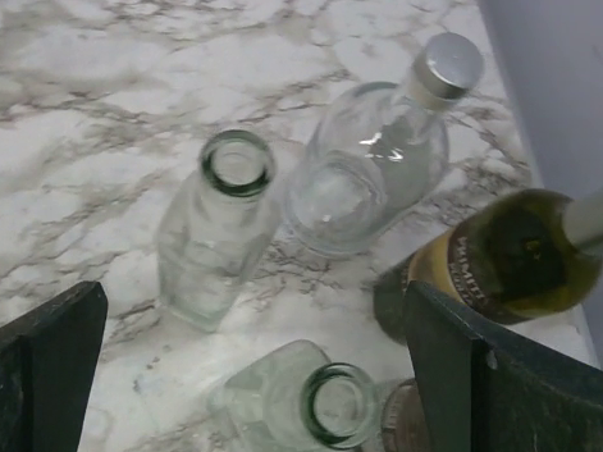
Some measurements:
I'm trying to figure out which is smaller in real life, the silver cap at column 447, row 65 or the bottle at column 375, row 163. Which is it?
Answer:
the silver cap
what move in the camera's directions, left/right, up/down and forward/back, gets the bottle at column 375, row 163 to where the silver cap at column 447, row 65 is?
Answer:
23 mm to the right, then 41 mm up, then 75 mm back
